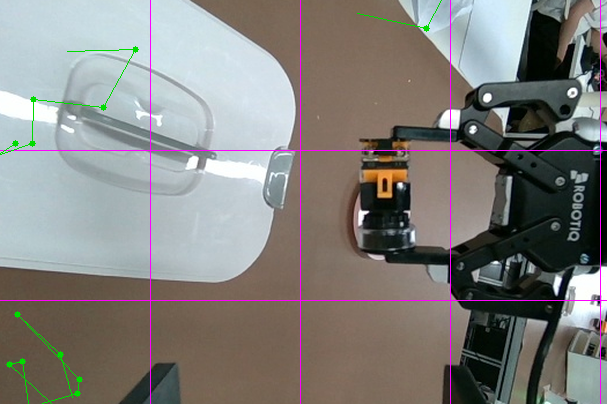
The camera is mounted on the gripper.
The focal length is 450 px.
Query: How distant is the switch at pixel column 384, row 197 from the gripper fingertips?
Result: 112 millimetres
